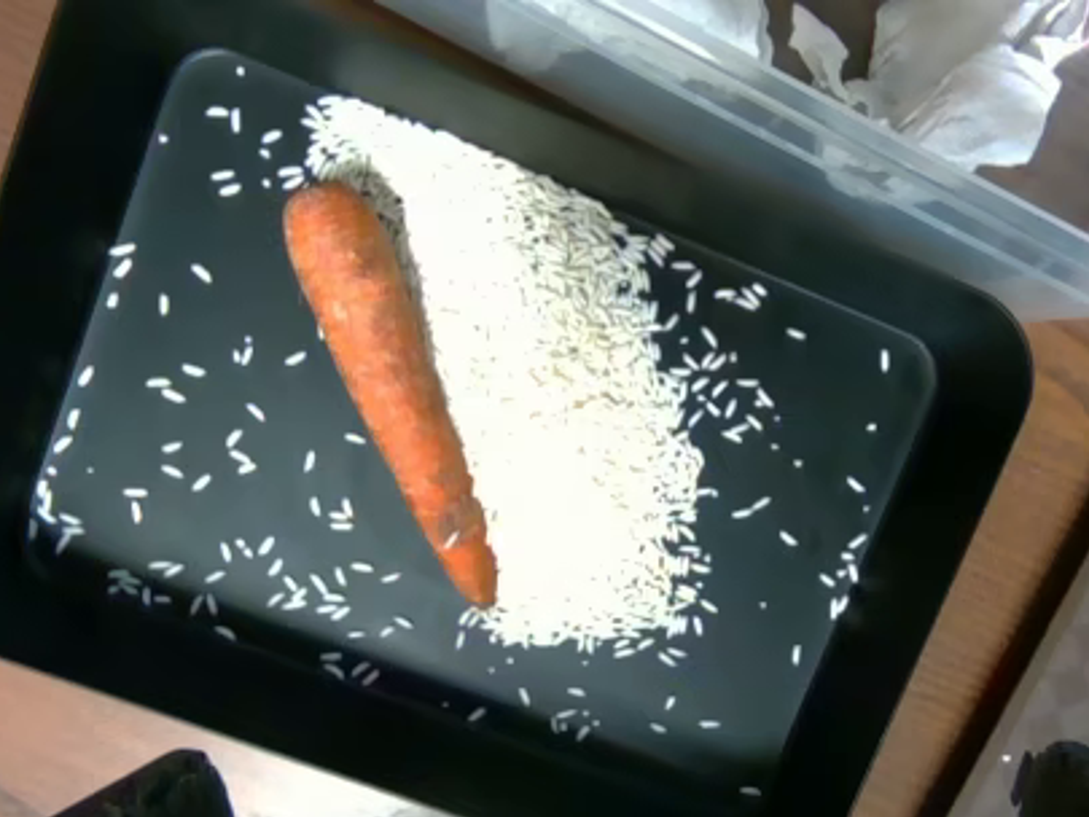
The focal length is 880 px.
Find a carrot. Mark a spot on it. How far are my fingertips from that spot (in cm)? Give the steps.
Where the fingertips would meet: pixel (607, 795), depth ≈ 9.5 cm
Carrot: pixel (345, 259), depth ≈ 23.6 cm
Forward = object depth - fingertip depth = 23.6 - 9.5 = 14.1 cm
Right of the fingertips ≈ -7.2 cm
Down from the fingertips ≈ -9.5 cm
Straight-line distance = √(forward² + right² + down²) = √(14.1² + (-7.2)² + (-9.5)²) = 18.5 cm
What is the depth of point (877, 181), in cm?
20.1
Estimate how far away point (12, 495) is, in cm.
25.8
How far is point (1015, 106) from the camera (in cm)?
22.7
